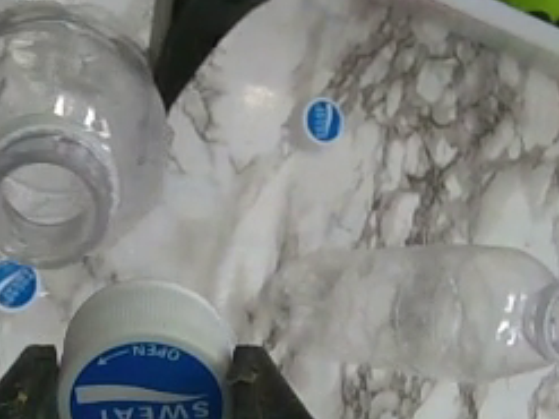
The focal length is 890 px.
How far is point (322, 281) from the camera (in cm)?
53.2
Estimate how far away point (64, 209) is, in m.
0.18
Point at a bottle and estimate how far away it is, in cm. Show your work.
Pixel: (444, 313)
Edges: (440, 248), (440, 377)
Apparent size = 377 - 248 = 129 px
Actual size ≈ 5.9 cm
Depth = focal length · actual size / apparent size = 890 · 5.9 / 129 = 40.7 cm
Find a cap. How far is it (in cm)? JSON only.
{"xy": [148, 347], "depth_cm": 13.4}
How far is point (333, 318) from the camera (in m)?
0.51
